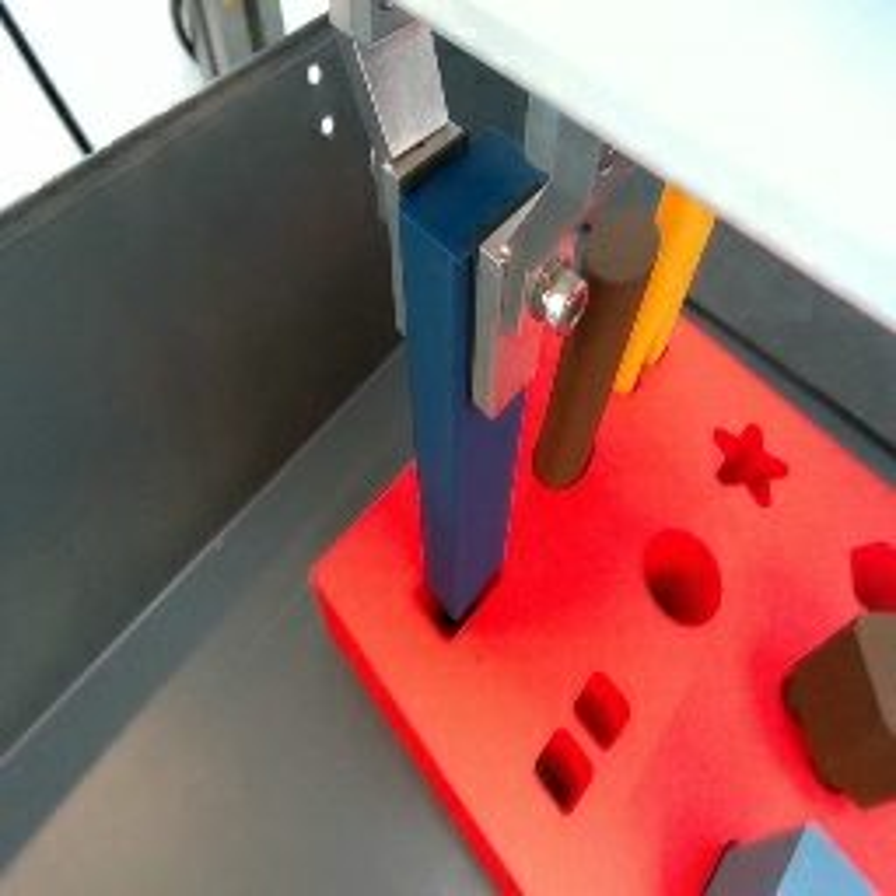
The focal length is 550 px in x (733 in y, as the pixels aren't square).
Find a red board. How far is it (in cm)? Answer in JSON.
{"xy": [579, 736], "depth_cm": 21.6}
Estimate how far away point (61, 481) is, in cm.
23.6
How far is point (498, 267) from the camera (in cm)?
10.8
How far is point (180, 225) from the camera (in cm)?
24.1
